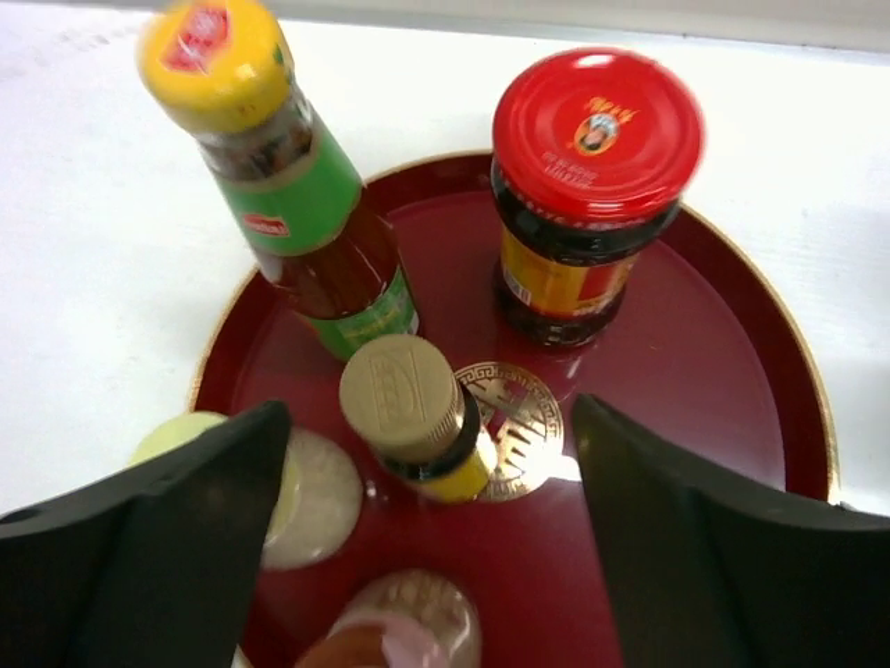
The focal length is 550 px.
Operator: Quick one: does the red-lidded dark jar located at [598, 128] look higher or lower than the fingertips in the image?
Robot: higher
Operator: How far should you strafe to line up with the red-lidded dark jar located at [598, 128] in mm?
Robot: right by 52
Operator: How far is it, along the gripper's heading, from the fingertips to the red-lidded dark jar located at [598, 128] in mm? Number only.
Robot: 76
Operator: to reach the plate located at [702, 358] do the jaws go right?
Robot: yes
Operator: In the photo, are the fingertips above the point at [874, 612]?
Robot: yes
